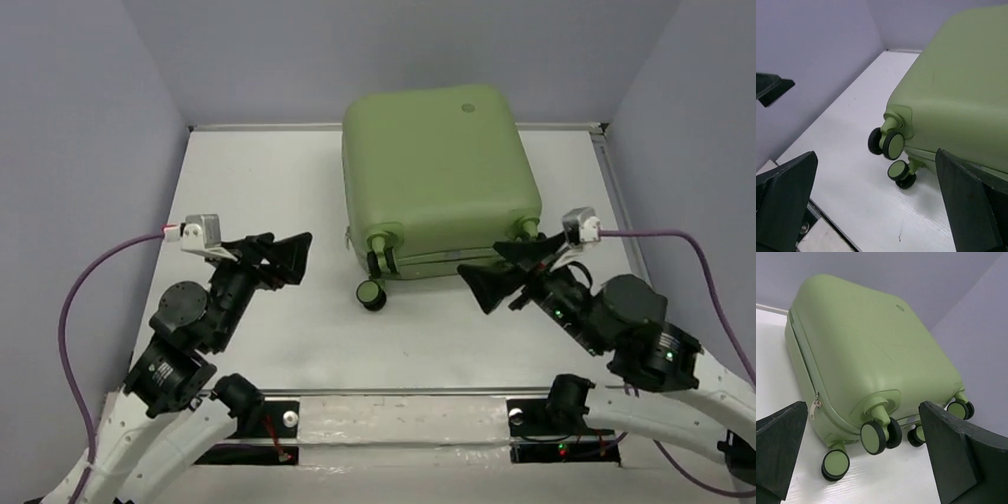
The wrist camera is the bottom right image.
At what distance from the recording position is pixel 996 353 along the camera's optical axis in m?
0.823

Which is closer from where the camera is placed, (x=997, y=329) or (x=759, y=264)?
(x=759, y=264)

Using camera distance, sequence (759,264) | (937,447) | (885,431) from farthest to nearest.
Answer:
(759,264)
(885,431)
(937,447)

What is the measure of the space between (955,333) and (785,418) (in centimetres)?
96.5

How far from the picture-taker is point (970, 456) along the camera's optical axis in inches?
3.03

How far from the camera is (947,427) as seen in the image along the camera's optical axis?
99 mm

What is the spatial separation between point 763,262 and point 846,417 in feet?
1.676

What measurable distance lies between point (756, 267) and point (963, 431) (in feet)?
2.275

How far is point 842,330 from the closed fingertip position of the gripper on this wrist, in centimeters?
26.5

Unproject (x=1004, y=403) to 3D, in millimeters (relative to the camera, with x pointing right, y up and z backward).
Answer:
(459, -98, -791)

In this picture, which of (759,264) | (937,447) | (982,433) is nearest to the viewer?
(982,433)

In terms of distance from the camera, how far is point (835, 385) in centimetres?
36.4

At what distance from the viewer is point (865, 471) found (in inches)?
18.62

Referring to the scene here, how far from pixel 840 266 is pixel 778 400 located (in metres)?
0.461

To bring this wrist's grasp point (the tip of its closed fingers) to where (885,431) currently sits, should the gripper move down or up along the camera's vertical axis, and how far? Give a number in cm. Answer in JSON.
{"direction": "down", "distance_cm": 6.8}

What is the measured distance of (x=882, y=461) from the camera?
518mm

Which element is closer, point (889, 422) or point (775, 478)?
point (775, 478)

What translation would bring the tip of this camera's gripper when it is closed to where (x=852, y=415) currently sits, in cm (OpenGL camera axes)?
(-3.8, -4.7, -20.9)

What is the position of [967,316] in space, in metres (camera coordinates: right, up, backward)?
(0.377, 0.271, -0.923)

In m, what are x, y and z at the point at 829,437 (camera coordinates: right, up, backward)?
(-0.109, -0.125, -0.422)

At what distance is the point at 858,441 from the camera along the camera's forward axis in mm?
492

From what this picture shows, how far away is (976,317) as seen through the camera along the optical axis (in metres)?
0.892

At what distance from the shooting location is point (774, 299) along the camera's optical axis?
651mm

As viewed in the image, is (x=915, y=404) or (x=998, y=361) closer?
(x=915, y=404)

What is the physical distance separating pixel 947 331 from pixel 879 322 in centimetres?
62.6

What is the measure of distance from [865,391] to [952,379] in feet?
0.850

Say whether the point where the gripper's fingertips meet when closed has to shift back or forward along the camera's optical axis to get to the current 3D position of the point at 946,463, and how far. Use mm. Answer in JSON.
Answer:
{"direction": "back", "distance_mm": 47}
